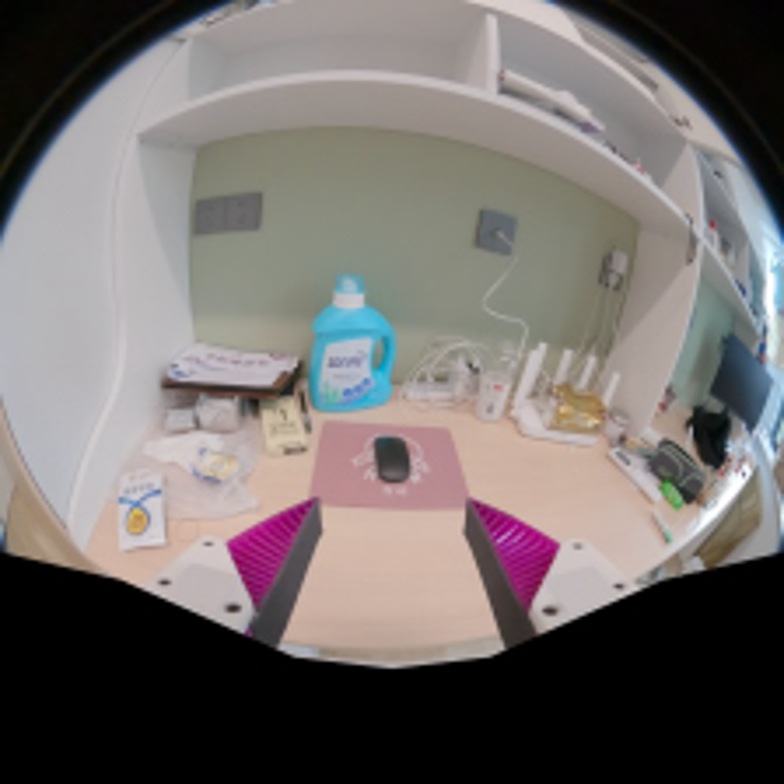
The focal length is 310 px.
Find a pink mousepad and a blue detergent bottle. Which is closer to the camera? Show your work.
Pink mousepad: at (344, 474), depth ≈ 49.9 cm
Blue detergent bottle: at (341, 376), depth ≈ 60.0 cm
Depths: 49.9 < 60.0
Closer: pink mousepad
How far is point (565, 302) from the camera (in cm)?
68.1
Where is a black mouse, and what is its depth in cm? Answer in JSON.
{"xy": [393, 463], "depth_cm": 50.9}
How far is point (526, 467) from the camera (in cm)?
55.9
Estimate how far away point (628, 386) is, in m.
0.673
